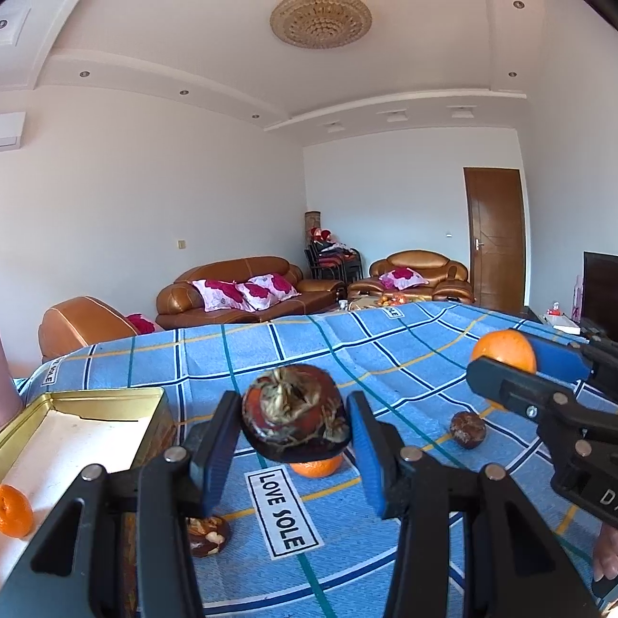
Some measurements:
the dark brown-red fruit est. width ... 1.6 inches.
further back: the blue checked cloth or the gold tin ... The blue checked cloth.
camera range to the dark brown-red fruit ... 4.0 inches.
